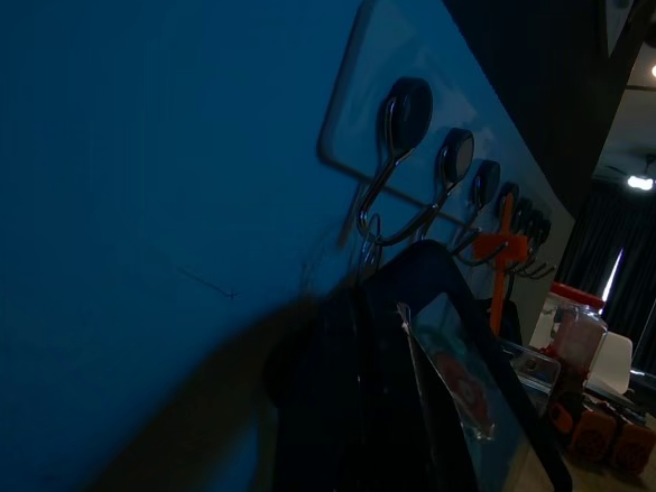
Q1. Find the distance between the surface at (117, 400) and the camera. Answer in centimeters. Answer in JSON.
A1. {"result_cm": 7.8}

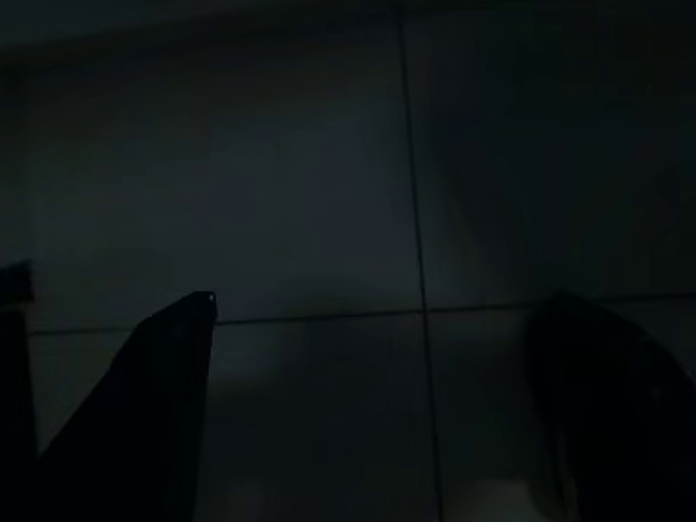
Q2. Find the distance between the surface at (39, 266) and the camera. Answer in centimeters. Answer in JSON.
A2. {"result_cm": 75.3}

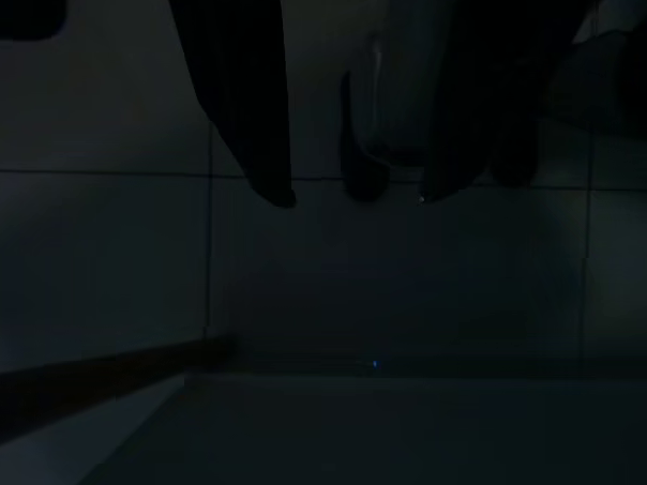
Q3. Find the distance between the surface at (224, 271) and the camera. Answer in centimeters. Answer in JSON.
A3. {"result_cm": 62.9}

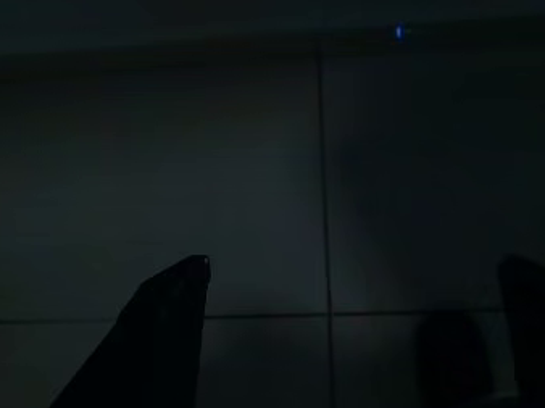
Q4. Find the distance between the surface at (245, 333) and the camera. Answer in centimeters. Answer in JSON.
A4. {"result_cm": 67.1}

